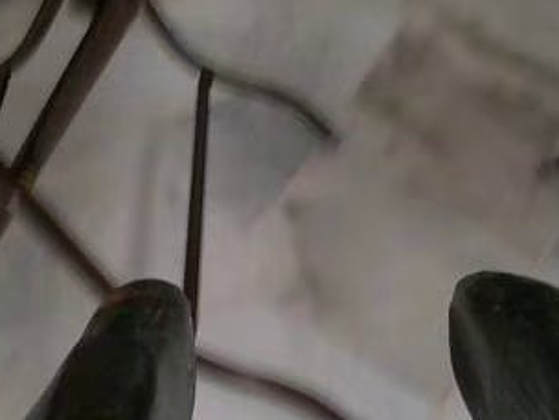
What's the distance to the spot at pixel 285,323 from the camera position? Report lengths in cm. approximately 88.8 cm
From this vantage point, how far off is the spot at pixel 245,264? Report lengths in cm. approximately 93.9 cm
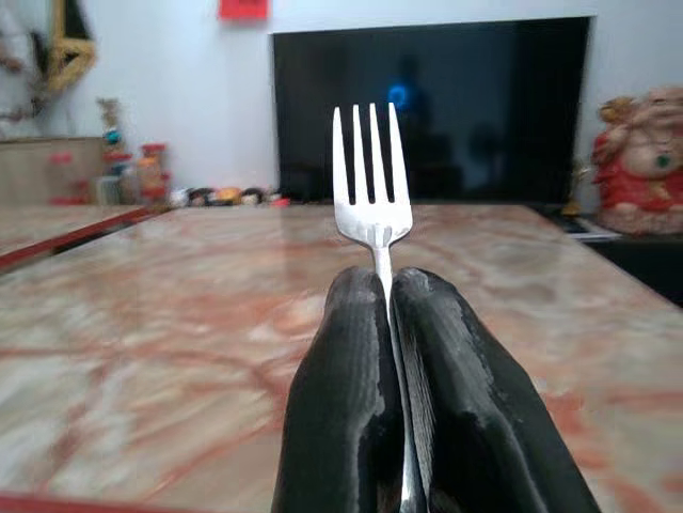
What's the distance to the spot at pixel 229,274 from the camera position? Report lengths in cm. approximately 61.2 cm
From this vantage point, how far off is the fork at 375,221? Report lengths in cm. approximately 12.5 cm
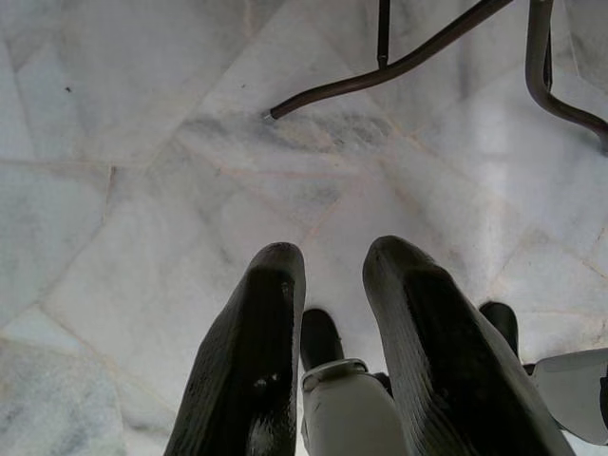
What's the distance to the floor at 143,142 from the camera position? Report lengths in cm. approximately 73.3 cm
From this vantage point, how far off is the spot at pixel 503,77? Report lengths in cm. approximately 74.0 cm
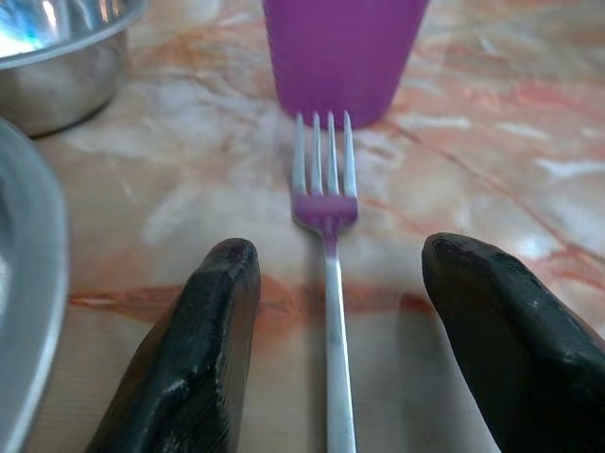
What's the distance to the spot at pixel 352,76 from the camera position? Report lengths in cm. approximately 14.5 cm
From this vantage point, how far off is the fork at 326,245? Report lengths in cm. approximately 11.9 cm
